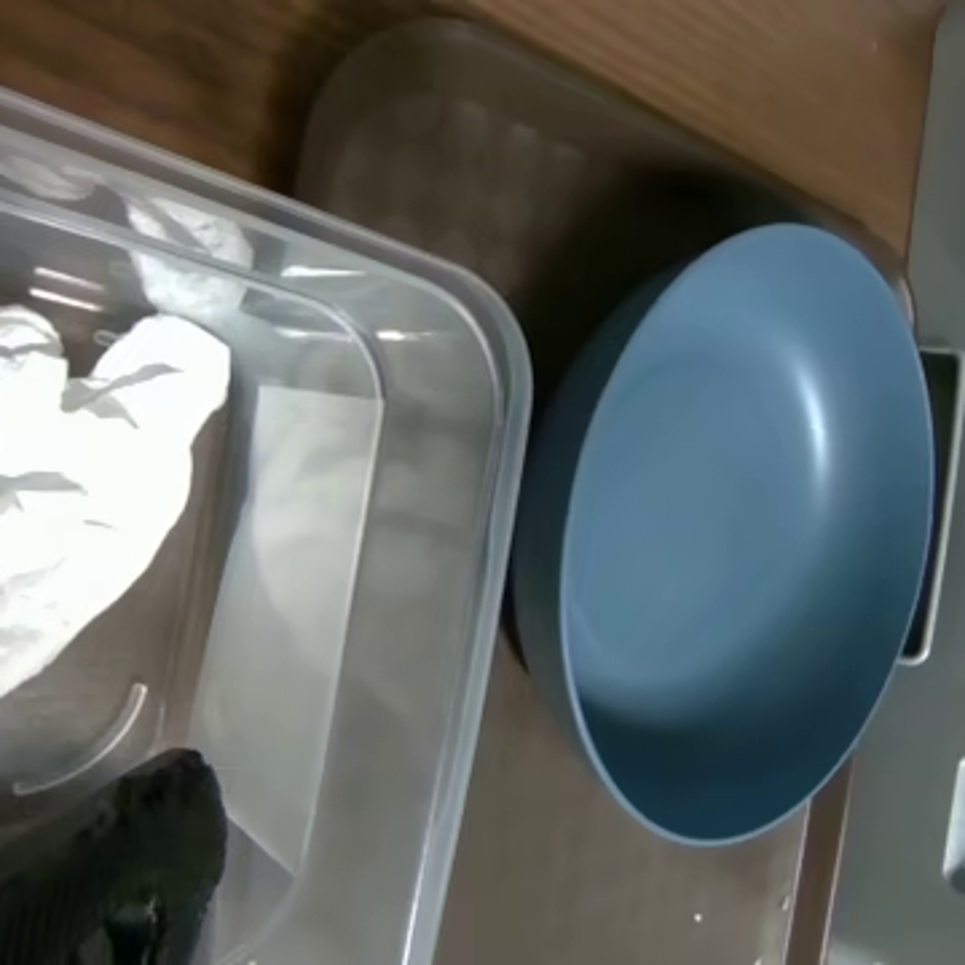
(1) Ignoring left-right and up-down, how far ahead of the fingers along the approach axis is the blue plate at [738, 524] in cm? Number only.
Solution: 23.0
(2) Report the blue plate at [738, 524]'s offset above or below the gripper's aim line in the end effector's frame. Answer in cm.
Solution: 9.2 down
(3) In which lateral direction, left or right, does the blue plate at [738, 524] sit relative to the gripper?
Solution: right
